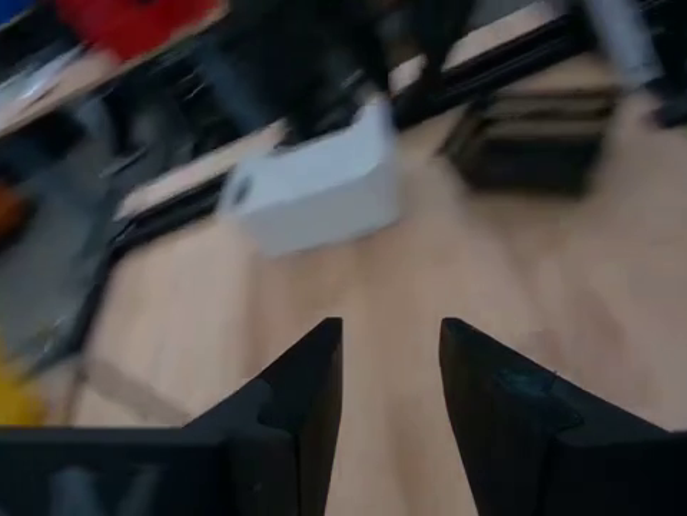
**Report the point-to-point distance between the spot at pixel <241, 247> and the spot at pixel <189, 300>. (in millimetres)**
93 millimeters

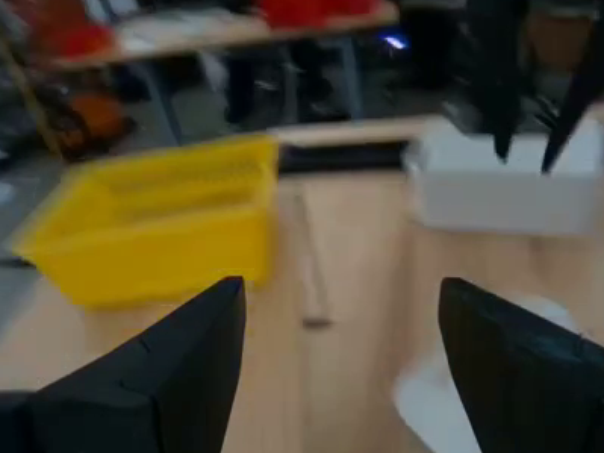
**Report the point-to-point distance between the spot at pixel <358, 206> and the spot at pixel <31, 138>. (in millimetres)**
4445 millimeters

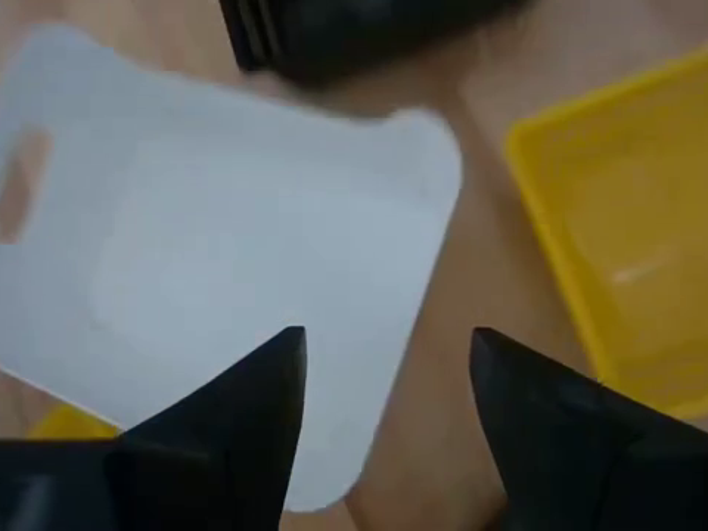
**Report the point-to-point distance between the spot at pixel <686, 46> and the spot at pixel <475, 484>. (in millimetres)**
223 millimeters

